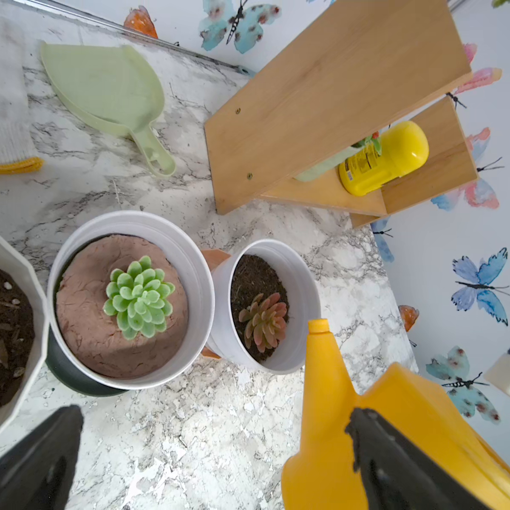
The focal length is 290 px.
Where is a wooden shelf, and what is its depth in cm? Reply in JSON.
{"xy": [333, 97], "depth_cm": 31.3}
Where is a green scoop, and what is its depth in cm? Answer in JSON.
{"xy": [109, 89], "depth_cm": 38.3}
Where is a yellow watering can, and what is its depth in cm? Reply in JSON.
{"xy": [333, 419], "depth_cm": 19.6}
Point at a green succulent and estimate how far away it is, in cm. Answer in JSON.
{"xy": [138, 297], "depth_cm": 22.6}
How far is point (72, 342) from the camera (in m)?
0.215
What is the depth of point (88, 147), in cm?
35.3
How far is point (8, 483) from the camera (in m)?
0.068
